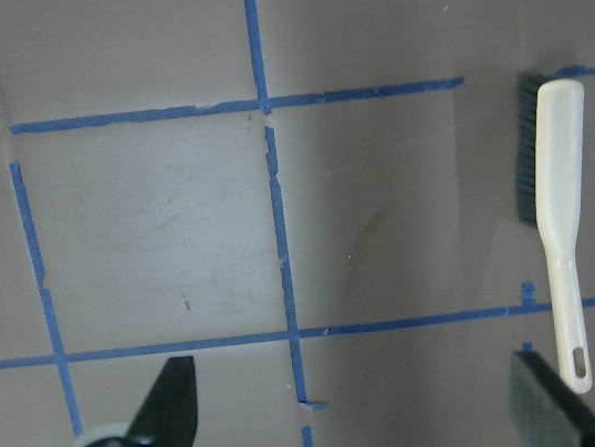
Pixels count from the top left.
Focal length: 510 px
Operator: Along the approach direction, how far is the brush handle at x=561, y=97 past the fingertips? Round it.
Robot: The brush handle at x=561, y=97 is 11 inches ahead.
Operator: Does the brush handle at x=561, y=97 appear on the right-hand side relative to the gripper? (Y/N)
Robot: Y
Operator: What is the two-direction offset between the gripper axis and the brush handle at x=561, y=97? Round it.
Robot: Move 8 inches to the right and 4 inches up.
